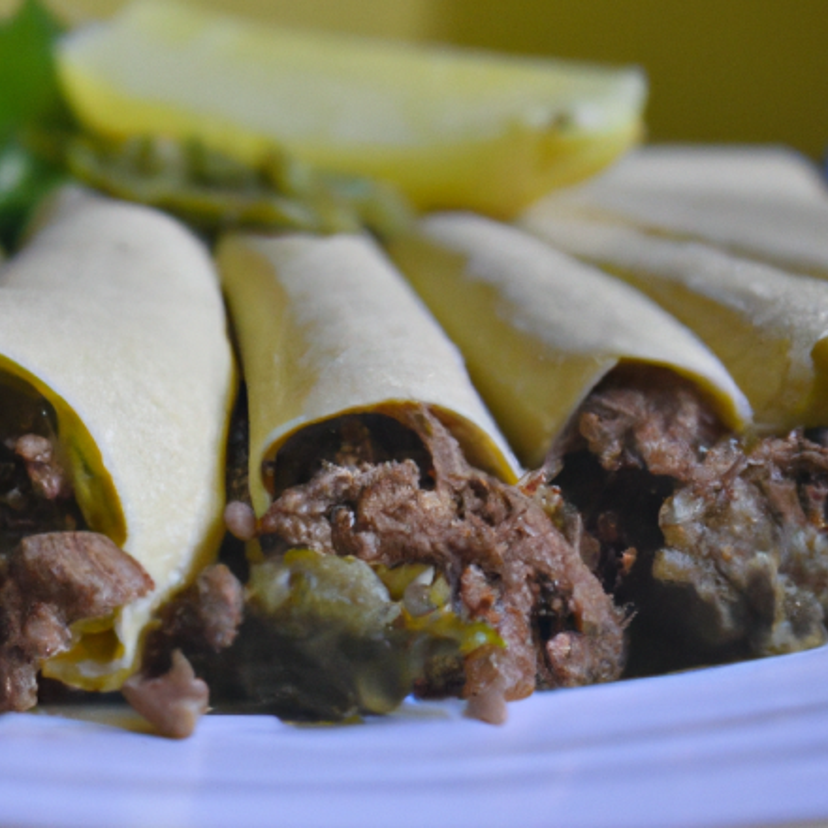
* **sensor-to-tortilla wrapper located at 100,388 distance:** 13.1 cm
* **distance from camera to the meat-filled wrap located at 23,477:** 13.0 cm
